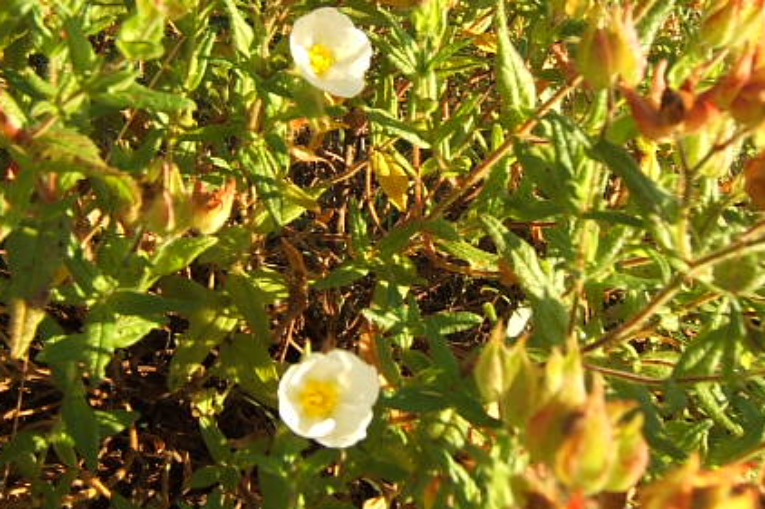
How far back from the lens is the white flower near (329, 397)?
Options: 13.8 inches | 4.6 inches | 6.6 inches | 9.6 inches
13.8 inches
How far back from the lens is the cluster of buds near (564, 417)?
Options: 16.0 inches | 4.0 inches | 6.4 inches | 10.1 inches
10.1 inches
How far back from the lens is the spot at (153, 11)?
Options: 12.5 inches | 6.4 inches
12.5 inches
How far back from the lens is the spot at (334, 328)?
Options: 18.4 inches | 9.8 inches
18.4 inches
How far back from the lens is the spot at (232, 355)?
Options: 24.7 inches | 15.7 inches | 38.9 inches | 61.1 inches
15.7 inches
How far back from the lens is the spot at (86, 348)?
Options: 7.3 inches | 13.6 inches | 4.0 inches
13.6 inches
